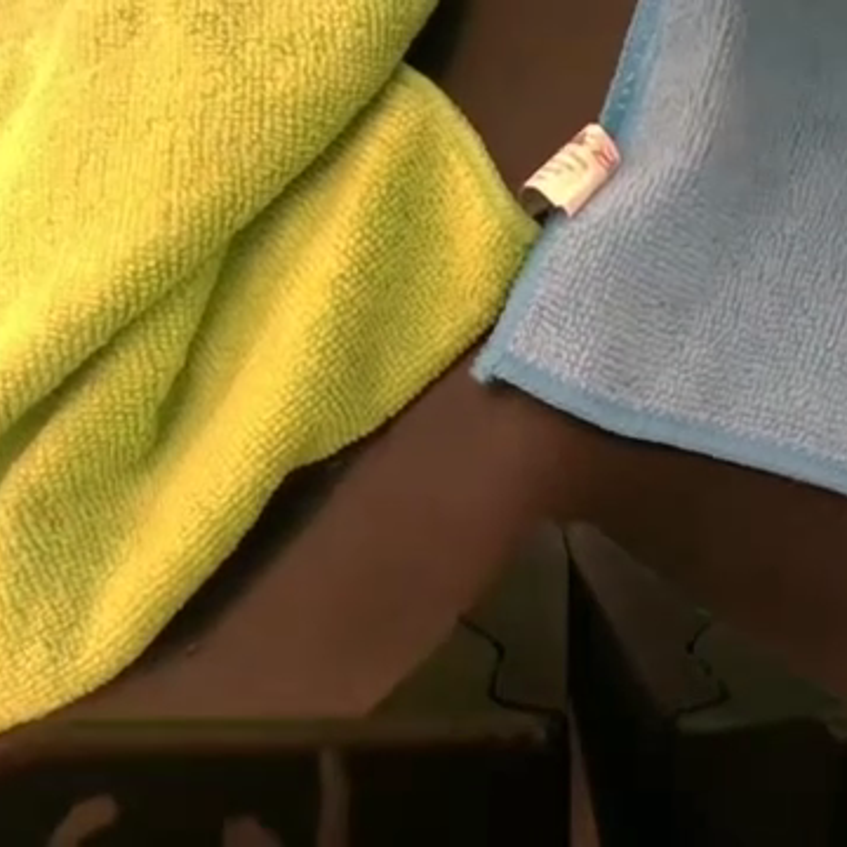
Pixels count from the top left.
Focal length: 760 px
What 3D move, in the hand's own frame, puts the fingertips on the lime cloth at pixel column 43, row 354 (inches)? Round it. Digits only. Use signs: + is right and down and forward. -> (-4, -1, 2)
